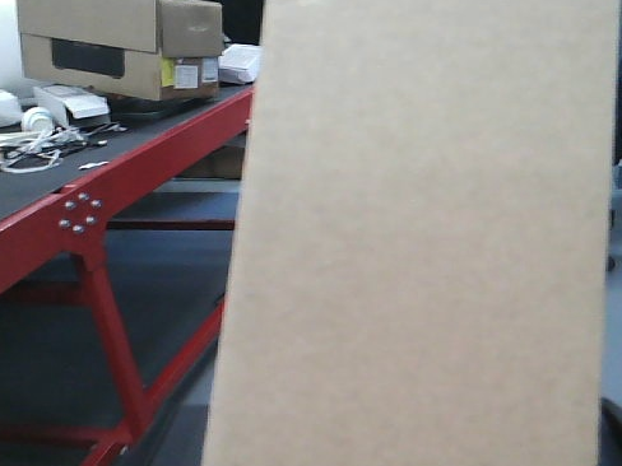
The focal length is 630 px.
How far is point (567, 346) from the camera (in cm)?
7.8
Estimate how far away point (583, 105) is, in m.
0.084
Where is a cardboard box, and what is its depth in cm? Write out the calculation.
Position in the image: (416, 292)
Endpoints: (228, 282), (604, 301)
Size in the image = sqrt((604 - 228)^2 + (301 - 282)^2) = 376 px
True size ≈ 4.8 cm
Depth = focal length * true size / size in the image = 630 * 4.8 / 376 = 8.0 cm
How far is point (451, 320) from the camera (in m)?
0.079
